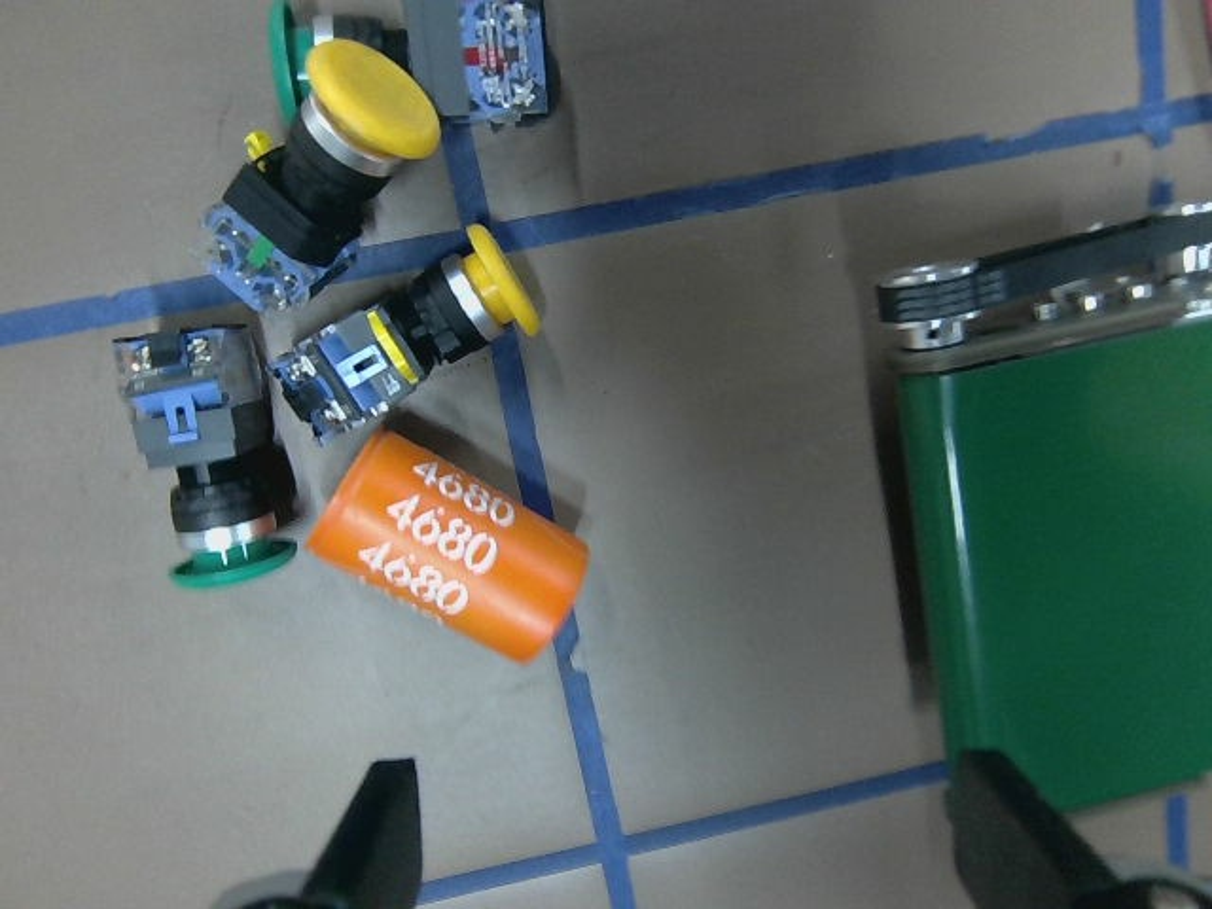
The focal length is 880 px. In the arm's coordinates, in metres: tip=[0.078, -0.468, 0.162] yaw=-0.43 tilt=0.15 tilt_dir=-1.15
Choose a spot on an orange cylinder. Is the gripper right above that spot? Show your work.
Orange cylinder: at (409, 525)
Where the gripper would land: (596, 524)
Error right in the picture ≈ -0.060 m
Error up in the picture ≈ 0.015 m
Picture right, in the arm's axes = (cos(yaw), sin(yaw)) = (cos(-0.43), sin(-0.43)) = (0.909, -0.417)
Picture up, in the arm's axes = (-sin(yaw), cos(yaw)) = (0.417, 0.909)
Move = error right · picture right + error up · picture up = -0.060 · (0.909, -0.417) + 0.015 · (0.417, 0.909) = (-0.048, 0.039) m
New position = tip + move = (0.078, -0.468) + (-0.048, 0.039) = (0.030, -0.429) m
Length of the move = √((-0.048)² + 0.039²) = 0.062 m
Lined up (within 0.02 m)? 0.062 ≥ 0.02, so no
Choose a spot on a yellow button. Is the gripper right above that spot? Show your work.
Yellow button: at (368, 95)
Where the gripper would land: (596, 524)
Error right in the picture ≈ -0.061 m
Error up in the picture ≈ 0.135 m
Picture right, in the arm's axes = (cos(yaw), sin(yaw)) = (cos(-0.43), sin(-0.43)) = (0.909, -0.417)
Picture up, in the arm's axes = (-sin(yaw), cos(yaw)) = (0.417, 0.909)
Move = error right · picture right + error up · picture up = -0.061 · (0.909, -0.417) + 0.135 · (0.417, 0.909) = (0.001, 0.148) m
New position = tip + move = (0.078, -0.468) + (0.001, 0.148) = (0.079, -0.320) m
Length of the move = √(0.001² + 0.148²) = 0.148 m
Lined up (within 0.02 m)? 0.148 ≥ 0.02, so no
